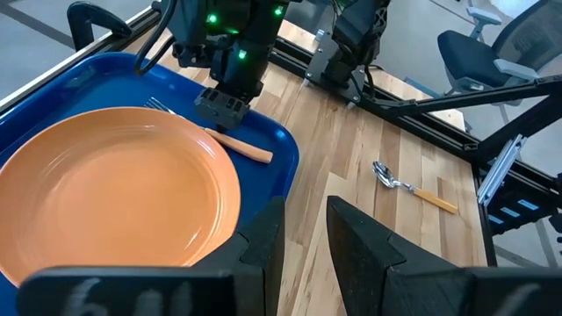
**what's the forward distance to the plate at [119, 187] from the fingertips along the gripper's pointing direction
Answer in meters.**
0.221

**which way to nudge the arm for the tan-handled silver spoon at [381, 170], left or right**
right

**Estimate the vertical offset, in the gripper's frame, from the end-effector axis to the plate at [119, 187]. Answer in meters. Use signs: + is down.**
0.095

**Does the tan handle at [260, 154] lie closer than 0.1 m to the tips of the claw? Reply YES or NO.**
NO

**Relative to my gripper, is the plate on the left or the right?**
left

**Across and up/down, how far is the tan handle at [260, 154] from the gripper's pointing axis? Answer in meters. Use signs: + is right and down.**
[-0.047, 0.086]

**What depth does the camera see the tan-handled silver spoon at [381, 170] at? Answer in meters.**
0.516

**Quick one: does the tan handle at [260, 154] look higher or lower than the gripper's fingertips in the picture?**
higher

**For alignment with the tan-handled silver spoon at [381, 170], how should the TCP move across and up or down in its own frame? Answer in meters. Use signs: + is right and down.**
[0.167, 0.137]

